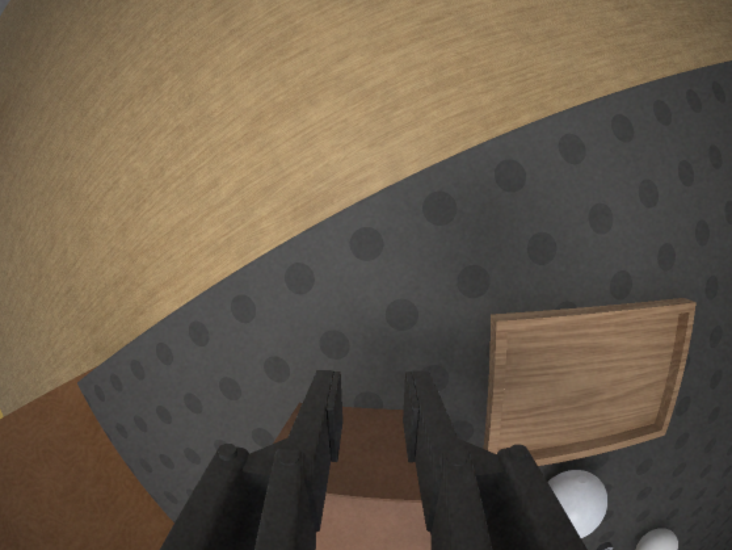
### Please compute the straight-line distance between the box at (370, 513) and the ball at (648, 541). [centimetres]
It's about 34.2 centimetres.

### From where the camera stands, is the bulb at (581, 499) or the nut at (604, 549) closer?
That's the bulb.

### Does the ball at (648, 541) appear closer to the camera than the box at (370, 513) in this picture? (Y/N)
N

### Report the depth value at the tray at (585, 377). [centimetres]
Somewhere near 17.2 centimetres.

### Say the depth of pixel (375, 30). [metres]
The camera is 0.772 metres from pixel (375, 30).

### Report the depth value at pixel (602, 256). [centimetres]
16.2 centimetres.

